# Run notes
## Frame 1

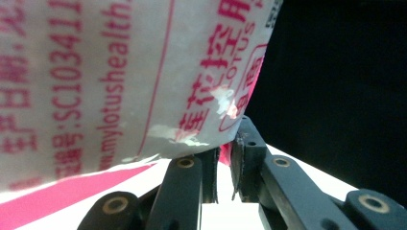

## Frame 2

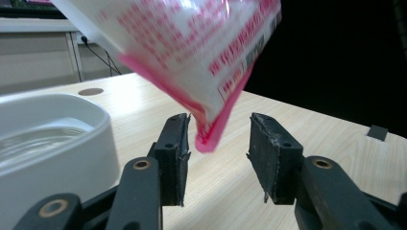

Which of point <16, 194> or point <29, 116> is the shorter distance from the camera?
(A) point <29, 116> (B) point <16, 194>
(B) point <16, 194>
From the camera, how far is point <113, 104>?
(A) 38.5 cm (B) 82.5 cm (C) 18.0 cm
(A) 38.5 cm
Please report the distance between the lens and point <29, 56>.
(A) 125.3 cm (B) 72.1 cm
(A) 125.3 cm
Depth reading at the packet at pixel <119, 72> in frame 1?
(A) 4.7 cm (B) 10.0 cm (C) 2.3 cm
(A) 4.7 cm
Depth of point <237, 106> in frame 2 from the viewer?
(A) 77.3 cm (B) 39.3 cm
(B) 39.3 cm
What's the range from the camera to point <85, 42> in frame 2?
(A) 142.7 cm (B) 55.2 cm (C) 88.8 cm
(A) 142.7 cm
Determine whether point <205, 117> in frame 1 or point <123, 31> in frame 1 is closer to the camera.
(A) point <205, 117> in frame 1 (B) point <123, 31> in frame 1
(B) point <123, 31> in frame 1
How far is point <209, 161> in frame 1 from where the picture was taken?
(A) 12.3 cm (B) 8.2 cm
(B) 8.2 cm
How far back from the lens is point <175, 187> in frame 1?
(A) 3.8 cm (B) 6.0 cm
(B) 6.0 cm
